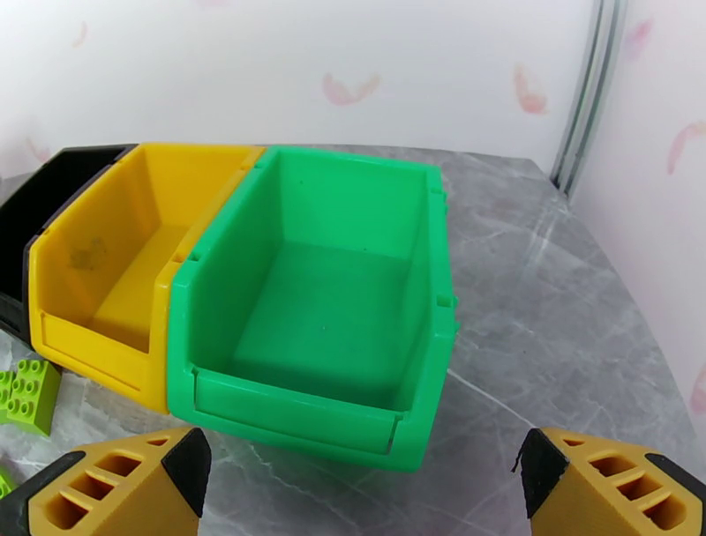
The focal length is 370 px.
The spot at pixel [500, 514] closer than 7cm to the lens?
no
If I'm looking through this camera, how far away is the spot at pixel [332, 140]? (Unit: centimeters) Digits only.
43.2
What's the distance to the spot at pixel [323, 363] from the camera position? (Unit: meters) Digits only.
0.214
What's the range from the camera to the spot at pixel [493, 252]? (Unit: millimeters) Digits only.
304
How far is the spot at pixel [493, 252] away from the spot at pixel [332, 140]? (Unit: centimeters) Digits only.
24.2
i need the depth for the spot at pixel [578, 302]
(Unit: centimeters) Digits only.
26.7
